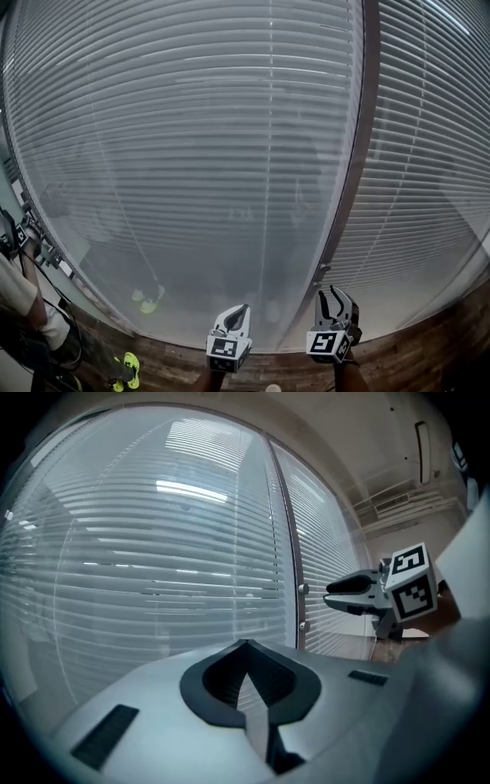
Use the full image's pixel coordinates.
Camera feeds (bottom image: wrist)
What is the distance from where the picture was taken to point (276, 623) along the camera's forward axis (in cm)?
24.9

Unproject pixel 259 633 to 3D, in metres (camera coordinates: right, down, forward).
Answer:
(0.029, 0.096, 0.225)

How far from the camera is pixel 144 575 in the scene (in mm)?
142

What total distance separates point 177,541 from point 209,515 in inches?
3.29

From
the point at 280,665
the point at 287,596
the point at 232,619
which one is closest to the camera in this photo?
the point at 280,665

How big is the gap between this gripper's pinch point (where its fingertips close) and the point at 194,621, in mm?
109

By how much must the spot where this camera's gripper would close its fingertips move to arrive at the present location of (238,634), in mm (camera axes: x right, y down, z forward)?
(-21, 34, 94)

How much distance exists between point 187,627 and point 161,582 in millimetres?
81

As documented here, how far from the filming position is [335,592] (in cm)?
21.0

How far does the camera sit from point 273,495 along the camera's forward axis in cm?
31.4

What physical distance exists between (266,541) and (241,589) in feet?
0.456

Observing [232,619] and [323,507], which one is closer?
[232,619]

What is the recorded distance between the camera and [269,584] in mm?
254

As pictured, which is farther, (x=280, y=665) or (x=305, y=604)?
(x=305, y=604)

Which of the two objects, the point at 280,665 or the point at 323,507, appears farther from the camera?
the point at 323,507

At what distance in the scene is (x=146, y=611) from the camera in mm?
139

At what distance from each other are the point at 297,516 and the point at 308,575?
0.719ft

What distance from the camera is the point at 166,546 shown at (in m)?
0.163

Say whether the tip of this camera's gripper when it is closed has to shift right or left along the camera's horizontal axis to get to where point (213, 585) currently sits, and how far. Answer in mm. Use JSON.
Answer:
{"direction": "left", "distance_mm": 64}

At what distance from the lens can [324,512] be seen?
1.745 ft

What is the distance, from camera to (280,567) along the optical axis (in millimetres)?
274

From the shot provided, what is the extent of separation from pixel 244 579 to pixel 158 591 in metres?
0.152

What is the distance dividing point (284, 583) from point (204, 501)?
0.259 meters

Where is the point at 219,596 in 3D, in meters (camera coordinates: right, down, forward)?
(-0.046, 0.017, 0.197)

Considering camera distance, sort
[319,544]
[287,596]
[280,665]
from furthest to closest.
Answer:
[319,544] > [287,596] > [280,665]

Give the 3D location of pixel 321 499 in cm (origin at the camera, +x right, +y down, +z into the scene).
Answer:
(49.7, -57.6, 57.2)

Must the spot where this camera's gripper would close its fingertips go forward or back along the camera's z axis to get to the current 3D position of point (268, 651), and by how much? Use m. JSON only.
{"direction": "back", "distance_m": 0.028}
